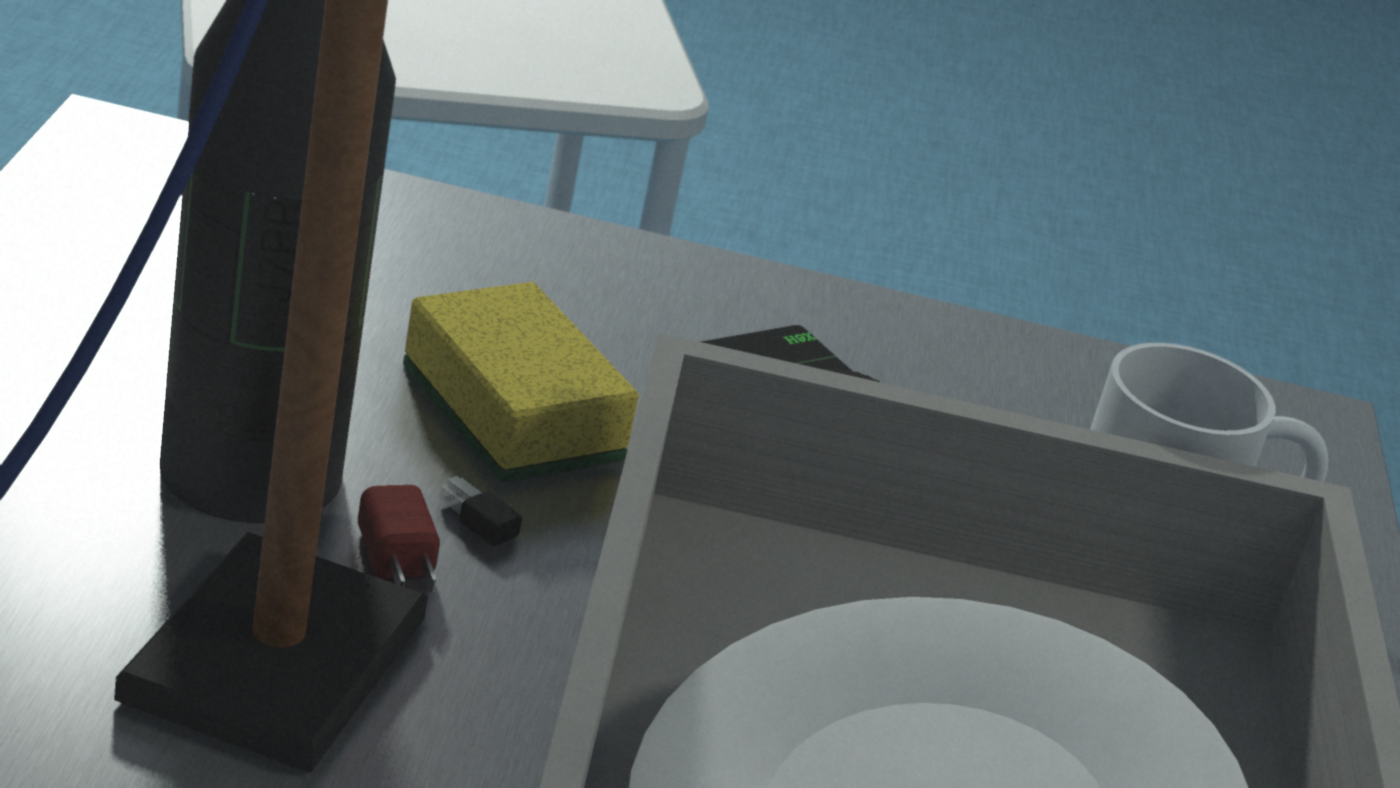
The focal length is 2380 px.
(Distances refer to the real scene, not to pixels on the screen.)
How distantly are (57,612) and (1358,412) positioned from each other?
67.2 cm

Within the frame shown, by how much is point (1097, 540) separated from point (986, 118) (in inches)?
90.51

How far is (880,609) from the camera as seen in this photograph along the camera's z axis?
35.70 inches

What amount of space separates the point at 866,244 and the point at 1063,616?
6.181 ft

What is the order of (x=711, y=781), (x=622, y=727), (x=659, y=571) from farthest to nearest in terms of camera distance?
(x=659, y=571)
(x=622, y=727)
(x=711, y=781)

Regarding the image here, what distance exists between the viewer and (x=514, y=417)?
3.300 feet

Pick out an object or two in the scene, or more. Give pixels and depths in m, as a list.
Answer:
- plug (481, 511): 0.983 m

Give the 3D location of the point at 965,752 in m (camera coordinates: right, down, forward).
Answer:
(0.096, 0.130, 0.860)

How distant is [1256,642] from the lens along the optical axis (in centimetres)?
102.5

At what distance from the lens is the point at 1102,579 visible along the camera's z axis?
103.0cm

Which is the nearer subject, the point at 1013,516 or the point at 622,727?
the point at 622,727

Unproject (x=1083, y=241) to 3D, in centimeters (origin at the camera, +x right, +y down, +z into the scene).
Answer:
(48.3, -19.2, 299.8)

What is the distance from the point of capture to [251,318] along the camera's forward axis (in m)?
0.914

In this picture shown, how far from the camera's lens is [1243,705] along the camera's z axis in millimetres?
985

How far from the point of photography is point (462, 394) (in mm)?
1040

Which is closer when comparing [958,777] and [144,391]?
[958,777]

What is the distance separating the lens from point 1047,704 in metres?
0.875

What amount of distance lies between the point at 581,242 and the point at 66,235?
0.842 feet
